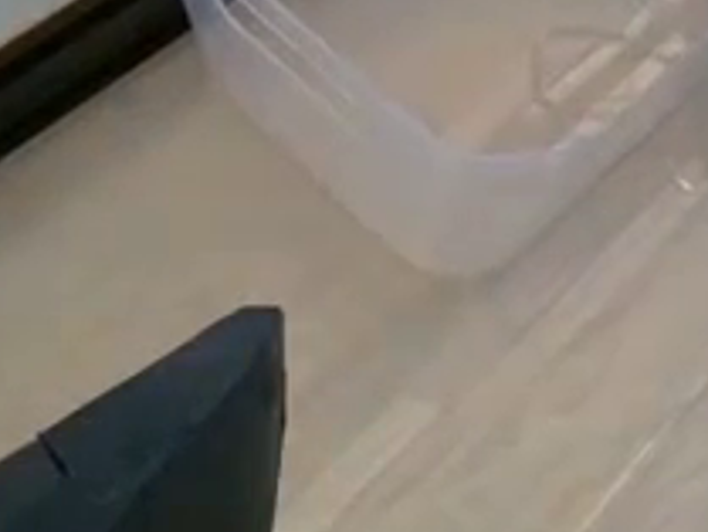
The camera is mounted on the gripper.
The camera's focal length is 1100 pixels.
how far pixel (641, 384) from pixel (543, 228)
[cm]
5.2
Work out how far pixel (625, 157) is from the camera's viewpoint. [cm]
33.2
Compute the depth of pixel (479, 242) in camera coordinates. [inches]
11.9
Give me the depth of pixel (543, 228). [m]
0.316
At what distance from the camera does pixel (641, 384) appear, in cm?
30.2
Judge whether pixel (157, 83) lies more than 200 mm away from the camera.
Yep.
